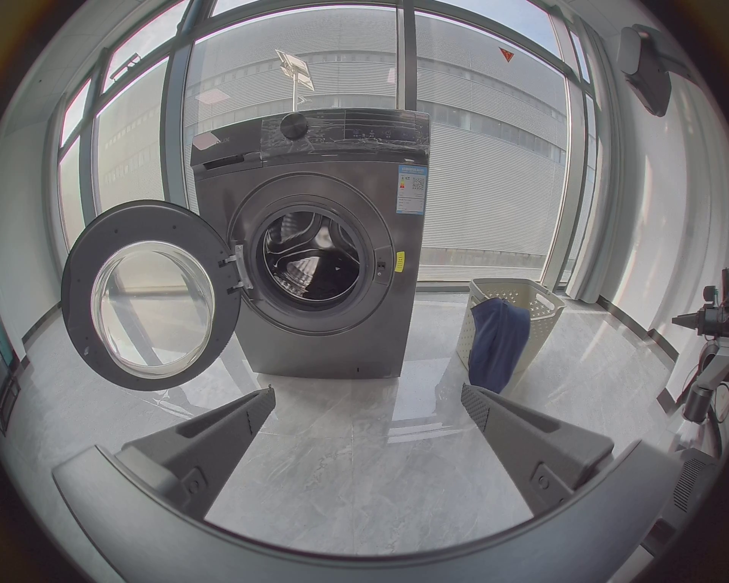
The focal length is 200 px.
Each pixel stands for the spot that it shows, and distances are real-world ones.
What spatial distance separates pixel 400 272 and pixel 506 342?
1.317 ft

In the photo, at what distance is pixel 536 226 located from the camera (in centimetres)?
124.7

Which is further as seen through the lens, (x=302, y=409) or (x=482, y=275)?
(x=482, y=275)

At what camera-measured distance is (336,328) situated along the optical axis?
0.59 meters

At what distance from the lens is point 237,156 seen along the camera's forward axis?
348 mm

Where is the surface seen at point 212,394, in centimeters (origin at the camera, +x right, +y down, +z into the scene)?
(-59.4, 40.6, 59.5)

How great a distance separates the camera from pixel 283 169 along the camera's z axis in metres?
0.38

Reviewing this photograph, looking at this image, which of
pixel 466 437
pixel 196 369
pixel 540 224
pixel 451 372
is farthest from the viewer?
pixel 540 224

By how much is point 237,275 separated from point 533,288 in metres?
1.14

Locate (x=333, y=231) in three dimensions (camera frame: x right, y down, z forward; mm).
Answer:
(-106, -203, 654)

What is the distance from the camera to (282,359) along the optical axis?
655 mm

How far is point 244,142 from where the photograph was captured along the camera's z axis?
1.093ft

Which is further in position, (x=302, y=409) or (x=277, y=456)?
(x=302, y=409)

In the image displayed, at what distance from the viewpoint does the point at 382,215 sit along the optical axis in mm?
437

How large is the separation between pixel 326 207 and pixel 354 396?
2.034 ft

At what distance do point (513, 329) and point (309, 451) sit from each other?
0.71 m

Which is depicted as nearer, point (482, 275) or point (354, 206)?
point (354, 206)

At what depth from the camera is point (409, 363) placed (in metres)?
0.80

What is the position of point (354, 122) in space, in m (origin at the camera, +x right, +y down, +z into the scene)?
(-0.021, -0.354, 0.334)

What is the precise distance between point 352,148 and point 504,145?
1.33m

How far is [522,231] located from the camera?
126.6cm

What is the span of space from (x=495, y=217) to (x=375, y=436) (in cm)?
151.1

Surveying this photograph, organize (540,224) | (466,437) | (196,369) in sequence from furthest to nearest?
(540,224)
(466,437)
(196,369)
